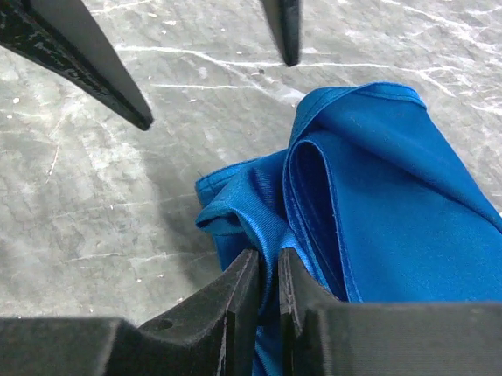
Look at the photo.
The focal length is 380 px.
Q: Quick one: is the blue napkin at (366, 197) leftward of the tool tip?
A: nope
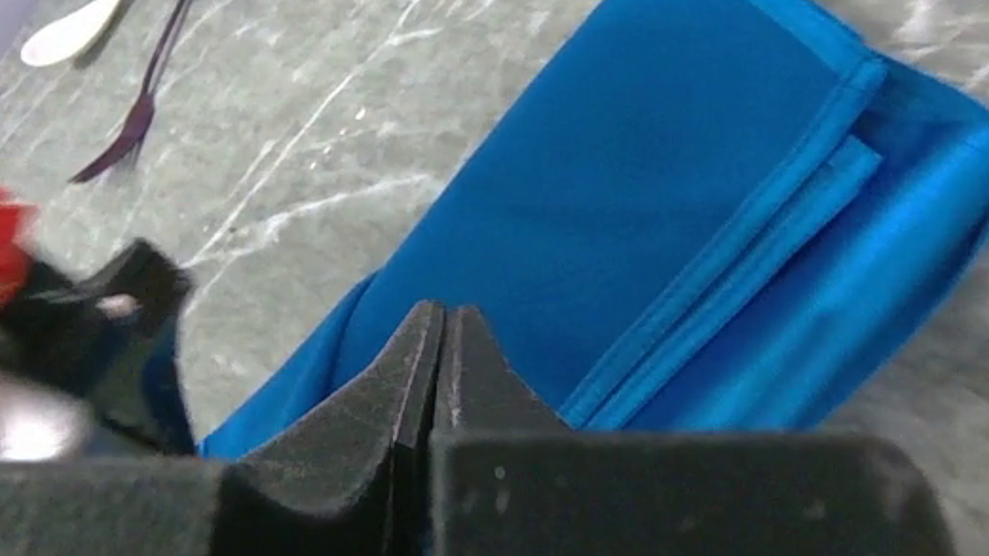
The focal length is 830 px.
Q: Quick one: is the blue napkin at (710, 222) leftward of the tool tip?
A: nope
